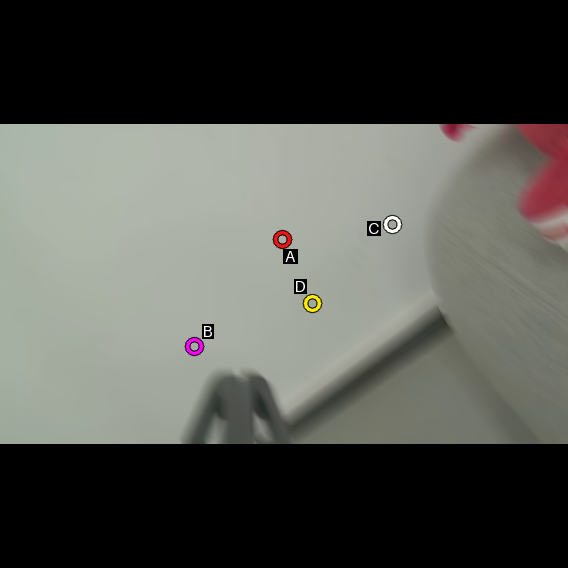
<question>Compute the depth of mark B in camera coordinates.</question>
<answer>Approx. 28.2 inches</answer>
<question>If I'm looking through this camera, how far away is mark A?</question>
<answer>Approx. 26.2 inches</answer>
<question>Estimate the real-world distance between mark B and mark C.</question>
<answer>Approx. 13.3 inches</answer>
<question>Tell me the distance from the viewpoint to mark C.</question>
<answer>Approx. 26.8 inches</answer>
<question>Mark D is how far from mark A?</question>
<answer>Approx. 4.5 inches</answer>
